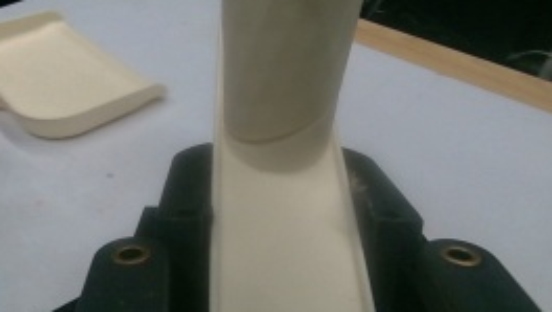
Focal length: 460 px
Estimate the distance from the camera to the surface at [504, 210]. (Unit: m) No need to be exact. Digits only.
0.29
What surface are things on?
They are on a plain, pale table-like surface.
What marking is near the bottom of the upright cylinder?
A thin curved line runs across it near the bottom.
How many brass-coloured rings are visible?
There are two brass-coloured rings.
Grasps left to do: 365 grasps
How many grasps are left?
There are 365 grasps left to do.
